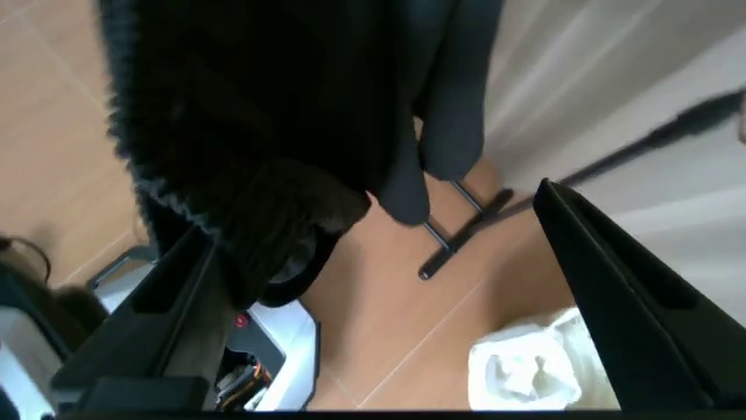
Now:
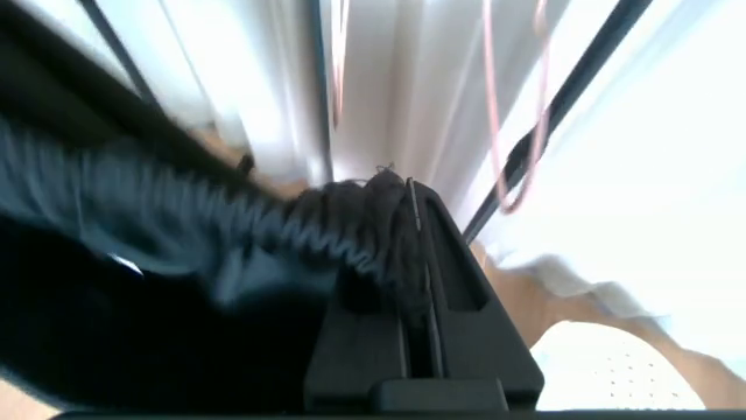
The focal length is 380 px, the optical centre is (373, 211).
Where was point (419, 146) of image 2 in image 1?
[544, 77]
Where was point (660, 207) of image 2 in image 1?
out of view
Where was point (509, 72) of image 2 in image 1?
[708, 24]
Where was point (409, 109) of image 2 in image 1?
[562, 31]
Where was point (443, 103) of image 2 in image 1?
[599, 38]
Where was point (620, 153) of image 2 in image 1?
out of view
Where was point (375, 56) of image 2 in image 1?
out of view
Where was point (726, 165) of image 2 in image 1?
out of view
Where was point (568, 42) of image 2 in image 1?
out of view
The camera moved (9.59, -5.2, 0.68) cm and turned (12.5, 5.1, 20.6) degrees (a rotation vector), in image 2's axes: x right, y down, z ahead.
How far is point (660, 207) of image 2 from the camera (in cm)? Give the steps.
In image 1: out of view, so can't triangulate
Estimated depth ~ 72.6 cm
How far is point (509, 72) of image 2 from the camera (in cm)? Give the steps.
In image 1: (708, 24)
Lens distortion: small
Corrected for the turn = (708, 24) rotated by (-12.5, -5.1, -20.6) degrees = (566, 43)
Shift in x = 566 - 509 = 57 px
Pixels from centre = 566 - 373 = 193 px
Depth = (focal length * move right - pixels from centre * move ahead) / shift = (380 * 9.59 - 193 * 0.68) / 57 = (3644.2 - 131.24) / 57 = 3512.96 / 57 = 61.6 cm
